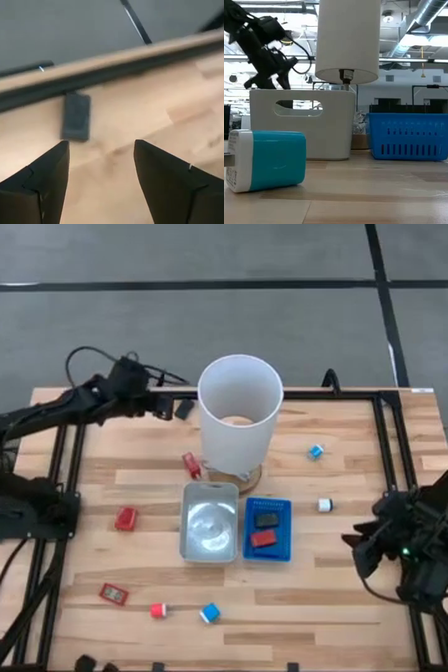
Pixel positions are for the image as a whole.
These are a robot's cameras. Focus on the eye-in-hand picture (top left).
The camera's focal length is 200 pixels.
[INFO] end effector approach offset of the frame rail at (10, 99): 0.147 metres
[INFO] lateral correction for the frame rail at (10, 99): left
